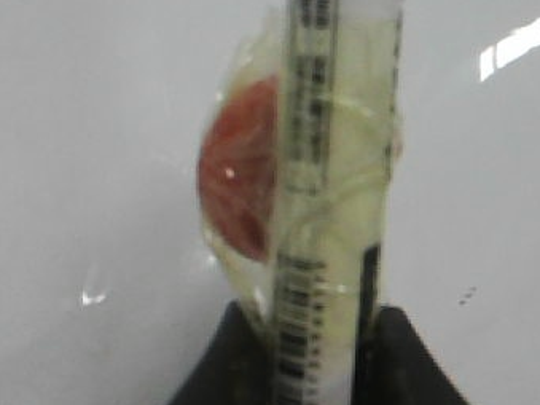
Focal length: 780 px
How far into the scene is pixel (434, 373), counting from the camera? Pixel (434, 373) is at a depth of 3.7 in.
Quick one: depth of pixel (529, 58)? From where the picture was taken, pixel (529, 58) is about 7.3 in away.
whats closer to the camera pixel (300, 311) or pixel (134, 136) Of the two, pixel (300, 311) and pixel (134, 136), the one nearest the camera is pixel (300, 311).
Check which of pixel (416, 131) and pixel (367, 190) is farther from the camera. Of pixel (416, 131) and pixel (367, 190), the one sitting further away is pixel (416, 131).
